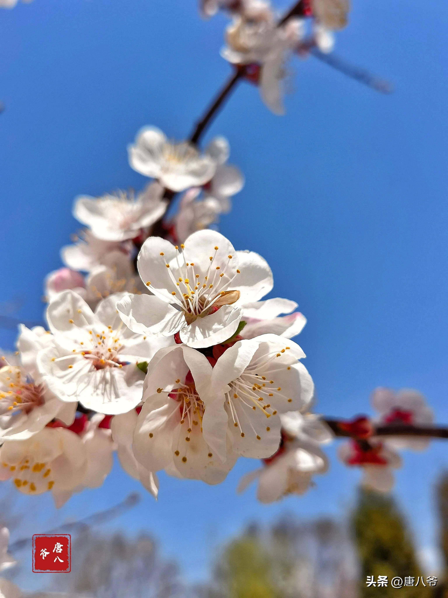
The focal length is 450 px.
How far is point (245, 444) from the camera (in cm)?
7.9
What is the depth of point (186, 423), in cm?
8.5
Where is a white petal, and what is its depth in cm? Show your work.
Location: (150, 315)
Endpoints: (116, 305), (184, 325)
Size in pixels = √((184 - 116)² + (325 - 305)²) = 71 px
True size ≈ 1.2 cm
Distance = focal length · true size / size in pixels = 450 · 1.2 / 71 = 7.6 cm
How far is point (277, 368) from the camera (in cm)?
8.2
